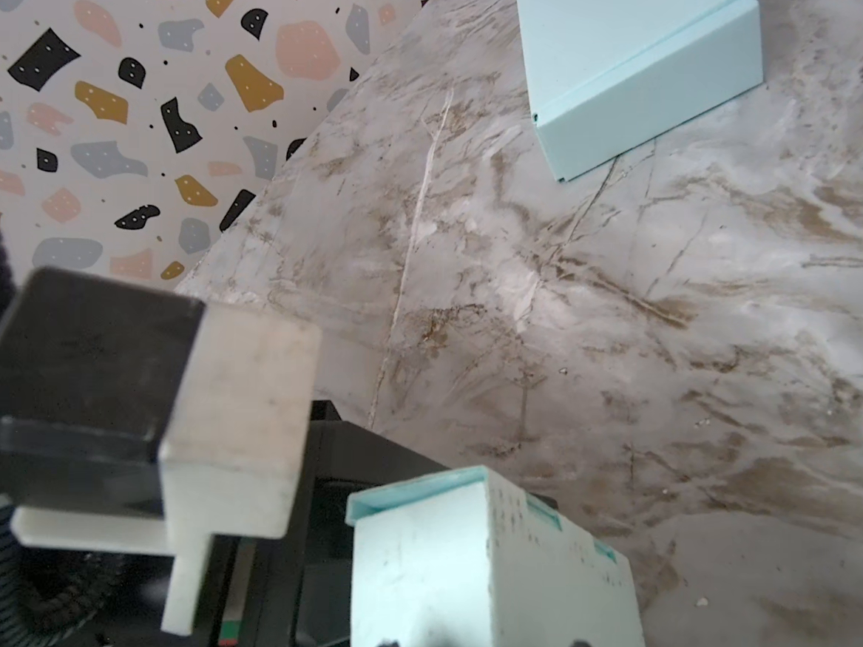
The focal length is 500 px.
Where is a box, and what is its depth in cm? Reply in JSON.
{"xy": [640, 26], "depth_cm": 23.5}
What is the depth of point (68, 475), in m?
0.071
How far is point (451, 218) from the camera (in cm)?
32.0
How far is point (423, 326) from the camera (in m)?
0.292
